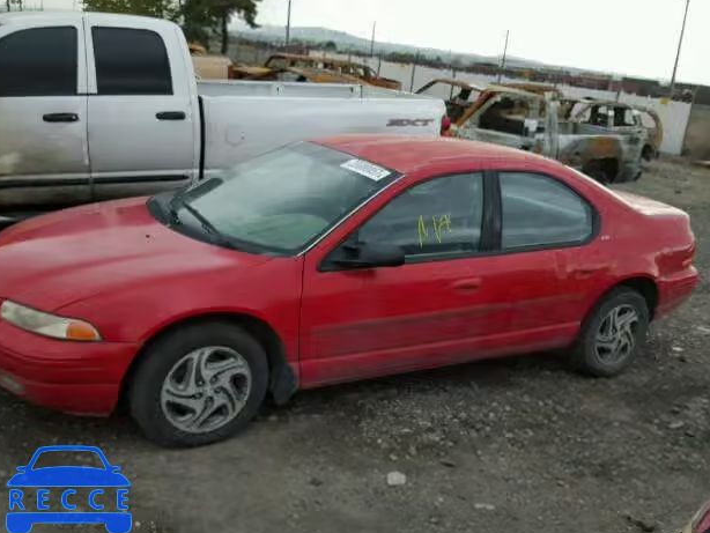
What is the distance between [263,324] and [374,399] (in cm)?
97

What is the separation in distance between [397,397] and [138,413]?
1527 millimetres

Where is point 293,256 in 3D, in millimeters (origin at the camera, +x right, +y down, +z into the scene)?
(-300, -50, 3820)

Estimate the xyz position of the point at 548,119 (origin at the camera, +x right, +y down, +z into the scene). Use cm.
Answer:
(287, -218, 1168)

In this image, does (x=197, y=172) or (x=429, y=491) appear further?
(x=197, y=172)

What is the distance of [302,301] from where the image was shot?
12.4ft

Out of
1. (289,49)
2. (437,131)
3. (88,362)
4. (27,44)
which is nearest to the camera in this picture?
(88,362)

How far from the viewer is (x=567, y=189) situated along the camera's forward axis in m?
4.75

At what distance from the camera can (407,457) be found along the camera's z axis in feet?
12.7

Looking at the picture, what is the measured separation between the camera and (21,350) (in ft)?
11.0

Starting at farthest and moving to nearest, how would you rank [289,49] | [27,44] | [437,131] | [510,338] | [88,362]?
1. [289,49]
2. [437,131]
3. [27,44]
4. [510,338]
5. [88,362]

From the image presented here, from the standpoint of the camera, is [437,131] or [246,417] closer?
[246,417]

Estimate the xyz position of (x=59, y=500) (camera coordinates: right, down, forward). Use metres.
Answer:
(-1.22, 0.96, 3.24)

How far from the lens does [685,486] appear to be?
13.0 ft

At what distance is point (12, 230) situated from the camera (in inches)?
171

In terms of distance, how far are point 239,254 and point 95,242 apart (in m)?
0.74

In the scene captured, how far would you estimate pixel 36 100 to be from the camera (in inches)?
225

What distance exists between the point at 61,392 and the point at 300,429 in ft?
3.91

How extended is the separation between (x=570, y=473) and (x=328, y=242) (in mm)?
1662

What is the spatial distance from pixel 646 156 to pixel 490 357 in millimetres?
13175

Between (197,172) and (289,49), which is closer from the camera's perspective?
(197,172)

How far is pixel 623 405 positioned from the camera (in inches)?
187

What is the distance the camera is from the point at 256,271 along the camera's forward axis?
3721 millimetres
